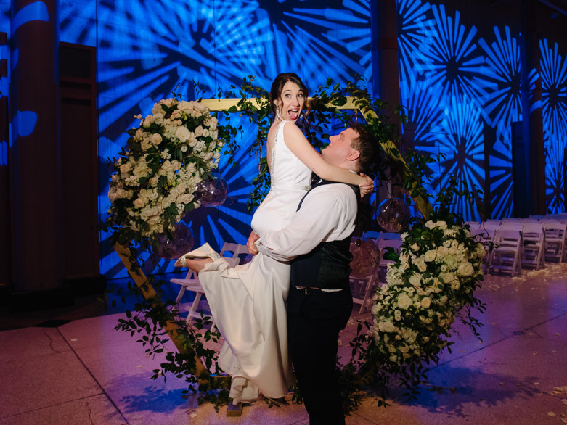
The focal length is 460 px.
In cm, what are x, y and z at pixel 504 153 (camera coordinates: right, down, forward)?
(738, -196, 1603)

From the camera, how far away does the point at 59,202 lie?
5.58m

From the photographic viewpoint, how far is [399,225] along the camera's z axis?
9.35 feet

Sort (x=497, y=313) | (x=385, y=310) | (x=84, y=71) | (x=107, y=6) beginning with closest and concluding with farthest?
1. (x=385, y=310)
2. (x=497, y=313)
3. (x=84, y=71)
4. (x=107, y=6)

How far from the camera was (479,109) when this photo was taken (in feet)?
49.5

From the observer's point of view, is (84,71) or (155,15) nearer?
(84,71)

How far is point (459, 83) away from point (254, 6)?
751 centimetres

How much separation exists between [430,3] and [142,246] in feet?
43.5

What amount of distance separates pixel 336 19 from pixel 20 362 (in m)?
10.2

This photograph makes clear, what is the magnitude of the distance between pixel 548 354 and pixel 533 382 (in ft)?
2.27

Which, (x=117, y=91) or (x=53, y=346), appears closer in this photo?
(x=53, y=346)

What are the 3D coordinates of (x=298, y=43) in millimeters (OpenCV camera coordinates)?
(317, -3705, 10327)

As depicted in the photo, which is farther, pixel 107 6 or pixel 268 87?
pixel 268 87

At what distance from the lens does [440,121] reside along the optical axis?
44.9ft

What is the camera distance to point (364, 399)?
2.87 metres

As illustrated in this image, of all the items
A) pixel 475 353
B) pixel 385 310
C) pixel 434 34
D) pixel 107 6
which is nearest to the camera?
pixel 385 310

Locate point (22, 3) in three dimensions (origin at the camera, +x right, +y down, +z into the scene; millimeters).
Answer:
(-3109, -2492, 5404)

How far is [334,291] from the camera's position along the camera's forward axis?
1.93 meters

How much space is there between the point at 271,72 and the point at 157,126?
751cm

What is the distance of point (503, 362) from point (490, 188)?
1313 cm

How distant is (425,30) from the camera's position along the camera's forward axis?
1325 centimetres

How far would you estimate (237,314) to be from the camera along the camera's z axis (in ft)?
7.36

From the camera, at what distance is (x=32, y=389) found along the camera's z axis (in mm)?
2974
